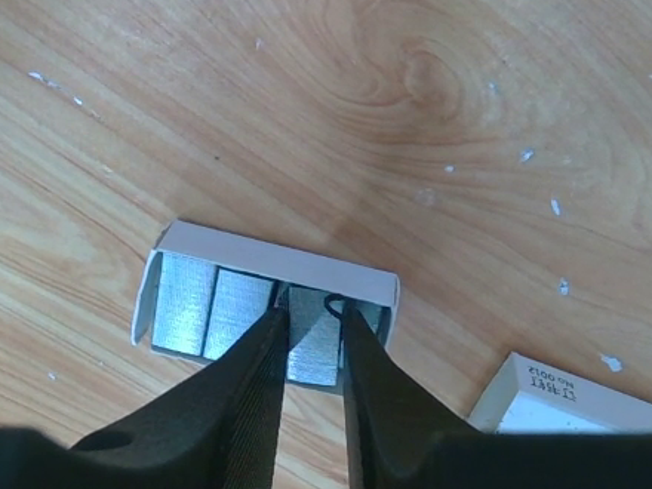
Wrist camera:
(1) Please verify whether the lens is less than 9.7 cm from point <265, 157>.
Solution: no
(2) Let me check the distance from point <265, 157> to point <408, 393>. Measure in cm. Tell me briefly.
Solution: The 3D distance between point <265, 157> and point <408, 393> comes to 6.8 cm.
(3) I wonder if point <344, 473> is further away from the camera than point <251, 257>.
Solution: yes
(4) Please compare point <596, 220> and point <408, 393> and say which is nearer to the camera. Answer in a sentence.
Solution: Weighing point <596, 220> against point <408, 393> for camera distance, the nearer is point <408, 393>.
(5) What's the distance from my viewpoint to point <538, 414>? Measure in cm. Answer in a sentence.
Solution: The estimated depth of point <538, 414> from the camera is 14.6 cm.
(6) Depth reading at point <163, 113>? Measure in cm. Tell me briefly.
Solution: The camera depth at point <163, 113> is 13.8 cm.
